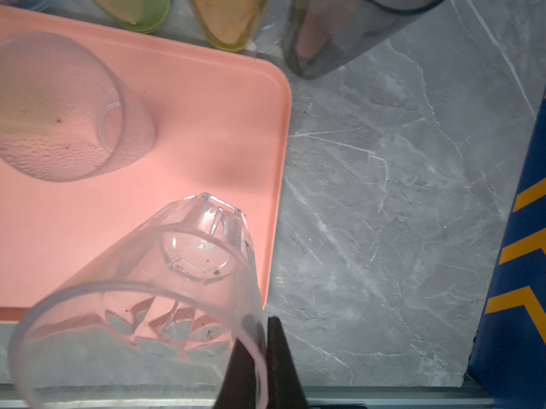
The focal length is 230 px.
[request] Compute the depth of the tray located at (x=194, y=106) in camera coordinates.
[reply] 22.9 cm.
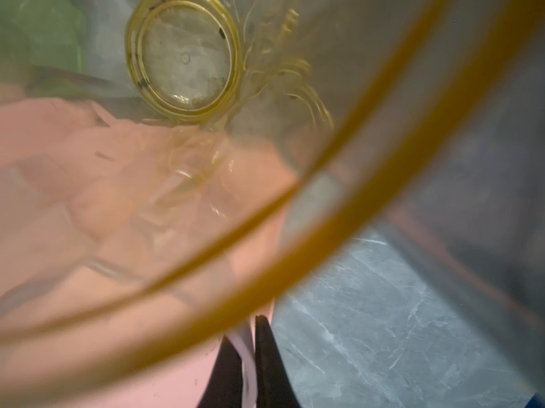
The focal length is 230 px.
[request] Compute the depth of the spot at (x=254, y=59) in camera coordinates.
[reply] 13.2 cm.
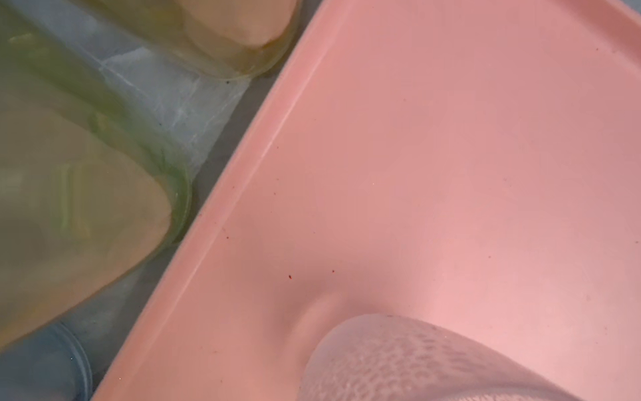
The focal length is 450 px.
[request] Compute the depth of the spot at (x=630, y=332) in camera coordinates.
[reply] 18.7 cm.
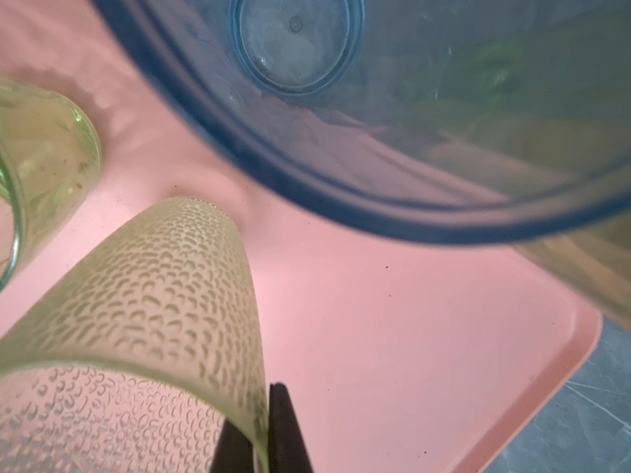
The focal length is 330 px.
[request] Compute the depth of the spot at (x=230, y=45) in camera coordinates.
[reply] 14.1 cm.
